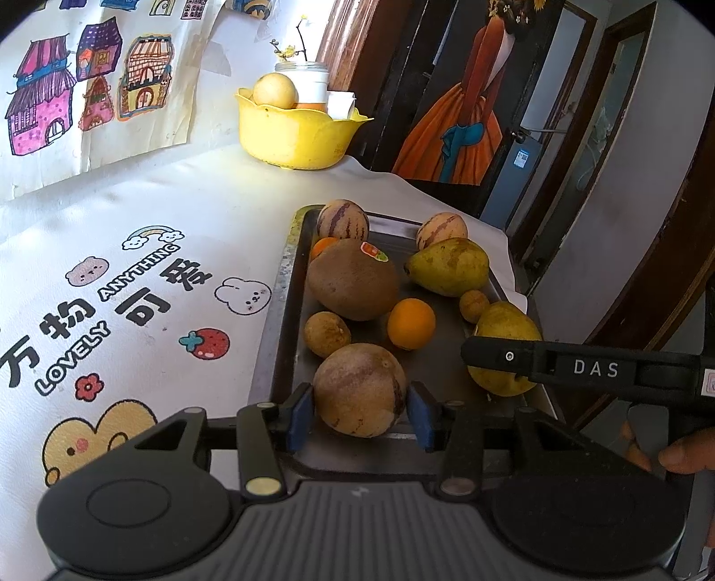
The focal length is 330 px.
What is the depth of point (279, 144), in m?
0.40
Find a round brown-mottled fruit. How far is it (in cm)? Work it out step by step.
Location: (361, 384)
Edges: (359, 343), (359, 436)
Size in the image = 436 - 343 = 93 px
True size ≈ 4.2 cm
Depth = focal length * true size / size in the image = 330 * 4.2 / 93 = 14.9 cm
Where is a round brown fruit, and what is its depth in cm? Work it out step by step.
Location: (341, 218)
Edges: (318, 217), (368, 221)
Size in the image = sqrt((368 - 318)^2 + (221 - 217)^2) = 50 px
True size ≈ 4.6 cm
Depth = focal length * true size / size in the image = 330 * 4.6 / 50 = 30.4 cm
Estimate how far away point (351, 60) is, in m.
0.45
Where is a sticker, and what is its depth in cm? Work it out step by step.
Location: (366, 246)
Edges: (361, 245), (388, 260)
Size in the image = sqrt((388 - 361)^2 + (260 - 245)^2) = 31 px
True size ≈ 2.1 cm
Depth = focal length * true size / size in the image = 330 * 2.1 / 31 = 22.4 cm
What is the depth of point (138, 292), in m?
0.19
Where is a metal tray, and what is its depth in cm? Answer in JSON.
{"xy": [286, 364], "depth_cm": 18.4}
